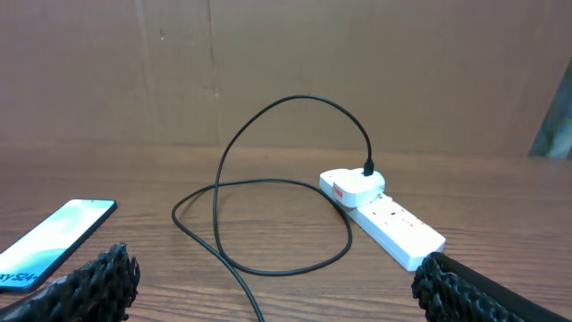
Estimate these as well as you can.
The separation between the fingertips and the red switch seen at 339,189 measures 31.1 centimetres.
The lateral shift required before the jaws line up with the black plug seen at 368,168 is 11.5 centimetres to the right.
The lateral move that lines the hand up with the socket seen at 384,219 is 12.8 centimetres to the right.
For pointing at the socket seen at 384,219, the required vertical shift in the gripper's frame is down.
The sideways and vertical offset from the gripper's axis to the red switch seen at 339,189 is 7.4 centimetres to the right and 13.0 centimetres down.
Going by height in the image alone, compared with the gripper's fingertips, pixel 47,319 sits lower.
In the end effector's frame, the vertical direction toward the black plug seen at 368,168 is down.
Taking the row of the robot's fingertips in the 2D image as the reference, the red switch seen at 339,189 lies above it.
